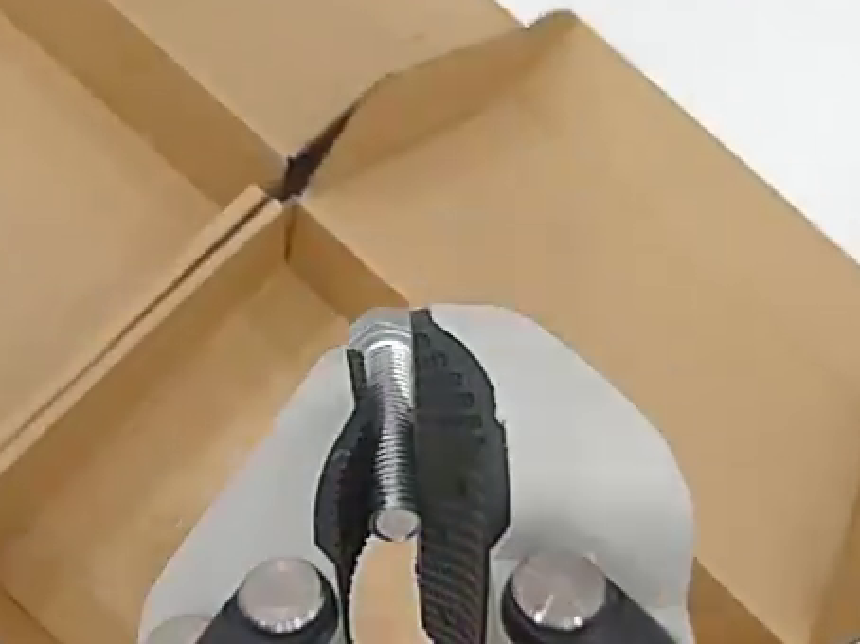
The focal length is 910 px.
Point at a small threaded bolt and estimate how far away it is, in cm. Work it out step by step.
Pixel: (385, 339)
Edge pixels: (376, 311), (403, 536)
Size in pixels = √((403 − 376)² + (536 − 311)²) = 227 px
True size ≈ 3.1 cm
Distance = focal length × true size / size in pixels = 910 × 3.1 / 227 = 12.4 cm
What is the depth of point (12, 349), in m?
0.44
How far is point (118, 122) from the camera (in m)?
0.48
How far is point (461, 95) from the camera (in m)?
0.49
